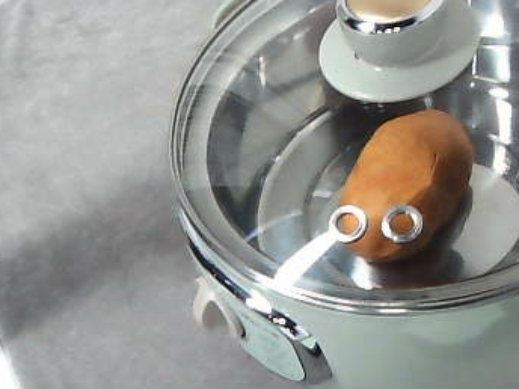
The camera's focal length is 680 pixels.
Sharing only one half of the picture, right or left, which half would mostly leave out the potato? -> Left.
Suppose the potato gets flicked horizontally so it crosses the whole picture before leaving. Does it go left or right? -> Left.
